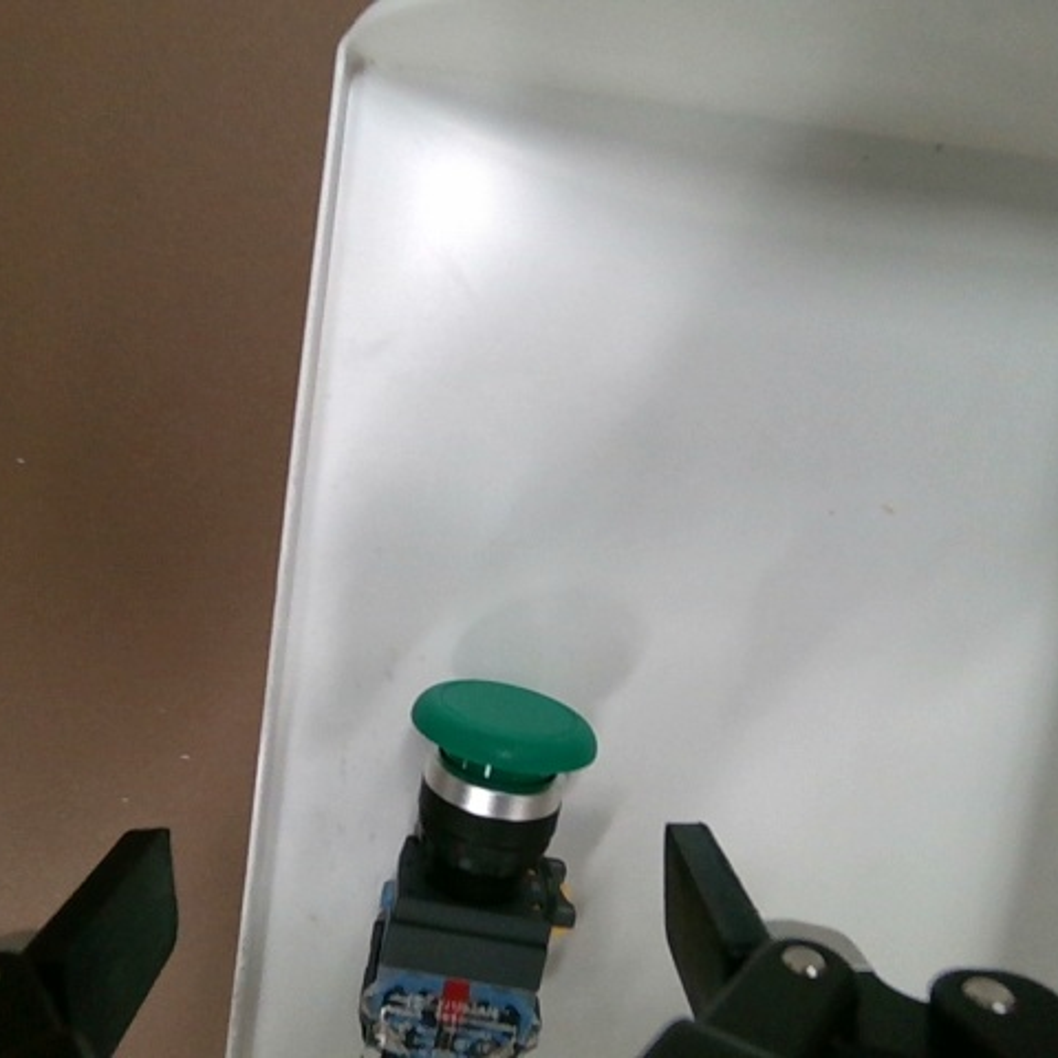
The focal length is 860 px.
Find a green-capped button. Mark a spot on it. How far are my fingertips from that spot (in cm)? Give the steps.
Where the fingertips would meet: pixel (418, 843), depth ≈ 16.4 cm
Green-capped button: pixel (505, 737), depth ≈ 16.5 cm
Ahead = object depth - fingertip depth = 16.5 - 16.4 = 0.1 cm
Right of the fingertips ≈ 1.7 cm
Down from the fingertips ≈ -2.0 cm
Straight-line distance = √(ahead² + right² + down²) = √(0.1² + 1.7² + (-2.0)²) = 2.6 cm
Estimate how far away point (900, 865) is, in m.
0.201
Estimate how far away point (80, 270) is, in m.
0.267
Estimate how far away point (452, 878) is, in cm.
17.1
